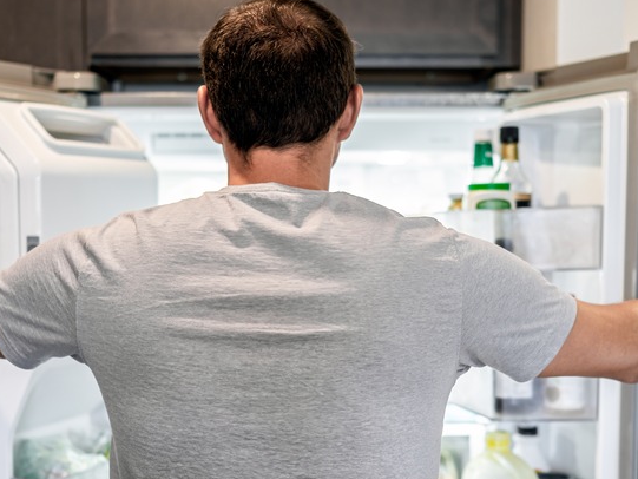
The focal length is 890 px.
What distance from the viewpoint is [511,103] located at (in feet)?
5.34

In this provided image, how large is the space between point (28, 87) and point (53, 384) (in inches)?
20.0

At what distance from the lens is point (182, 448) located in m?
0.88

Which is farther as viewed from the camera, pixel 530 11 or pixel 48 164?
pixel 530 11

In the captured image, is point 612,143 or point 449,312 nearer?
point 449,312

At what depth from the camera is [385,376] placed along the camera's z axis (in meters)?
0.88

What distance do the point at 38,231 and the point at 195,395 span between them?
558mm

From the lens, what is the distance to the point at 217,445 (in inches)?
34.4

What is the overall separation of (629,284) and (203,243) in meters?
0.76

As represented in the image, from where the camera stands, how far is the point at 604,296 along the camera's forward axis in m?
1.38

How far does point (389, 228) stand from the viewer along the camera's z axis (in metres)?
0.91

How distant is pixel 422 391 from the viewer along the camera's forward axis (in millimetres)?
906

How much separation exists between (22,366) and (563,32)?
3.80ft

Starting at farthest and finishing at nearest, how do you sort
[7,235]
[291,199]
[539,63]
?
[539,63] → [7,235] → [291,199]

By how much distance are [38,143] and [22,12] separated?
1.74 ft

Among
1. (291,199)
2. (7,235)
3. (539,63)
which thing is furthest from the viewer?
(539,63)

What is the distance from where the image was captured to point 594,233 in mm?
1402

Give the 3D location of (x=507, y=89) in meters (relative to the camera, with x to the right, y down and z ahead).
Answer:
(0.33, -0.26, 1.58)

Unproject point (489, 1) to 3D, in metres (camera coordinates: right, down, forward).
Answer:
(0.34, -0.47, 1.78)

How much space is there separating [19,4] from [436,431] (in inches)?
49.3

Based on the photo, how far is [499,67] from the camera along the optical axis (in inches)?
71.4

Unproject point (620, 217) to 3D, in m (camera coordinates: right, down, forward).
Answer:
(0.46, -0.03, 1.38)

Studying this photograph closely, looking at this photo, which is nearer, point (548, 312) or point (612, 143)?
point (548, 312)
